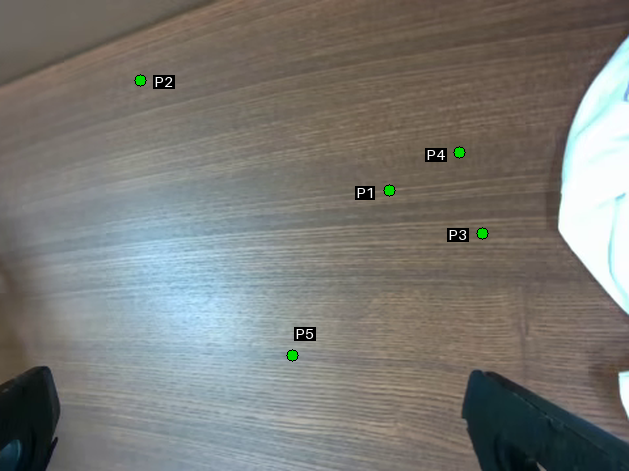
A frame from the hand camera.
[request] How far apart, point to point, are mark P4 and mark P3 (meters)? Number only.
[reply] 0.059
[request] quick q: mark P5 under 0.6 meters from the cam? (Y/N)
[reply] Y
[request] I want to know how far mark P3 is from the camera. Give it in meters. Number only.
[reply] 0.291
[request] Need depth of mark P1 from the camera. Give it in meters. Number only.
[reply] 0.316
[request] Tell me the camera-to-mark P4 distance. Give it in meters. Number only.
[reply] 0.304
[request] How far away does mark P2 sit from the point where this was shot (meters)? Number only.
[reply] 0.420
